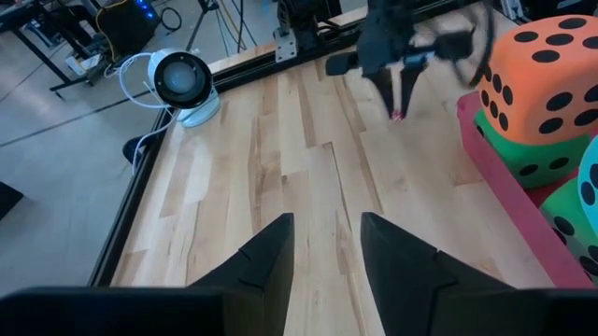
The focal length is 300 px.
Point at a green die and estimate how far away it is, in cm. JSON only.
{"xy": [538, 163], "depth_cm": 28.3}
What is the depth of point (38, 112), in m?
3.880
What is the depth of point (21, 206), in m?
2.497
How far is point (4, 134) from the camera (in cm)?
372.5
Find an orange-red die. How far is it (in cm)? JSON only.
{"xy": [538, 84], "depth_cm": 22.2}
